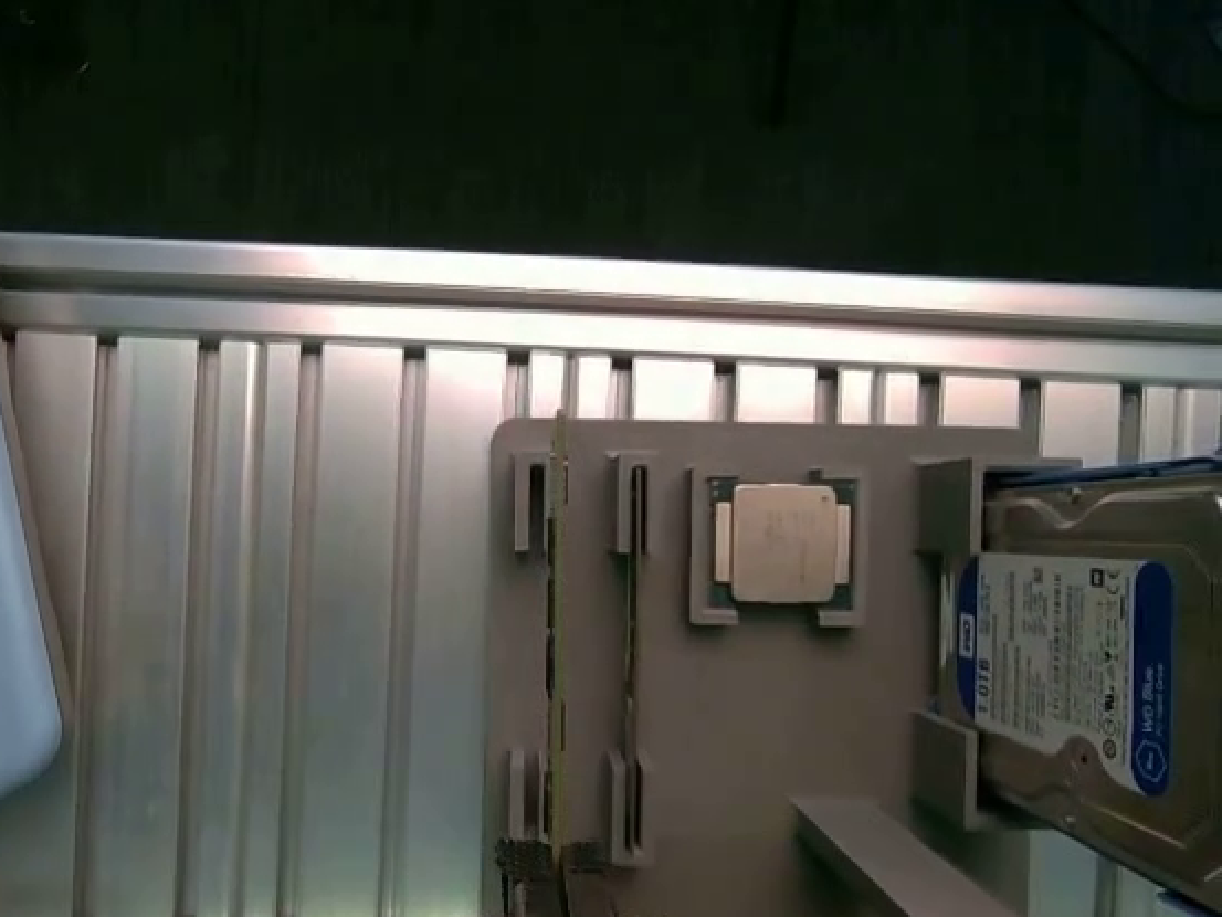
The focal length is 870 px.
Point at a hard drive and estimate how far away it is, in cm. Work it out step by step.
Pixel: (1081, 666)
Edge pixels: (1081, 471), (1081, 840)
Size in the image = 840 - 471 = 369 px
True size ~ 10.5 cm
Distance = focal length * true size / size in the image = 870 * 10.5 / 369 = 24.8 cm
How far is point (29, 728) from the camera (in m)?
0.292
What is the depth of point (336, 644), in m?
0.334
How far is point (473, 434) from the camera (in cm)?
33.4
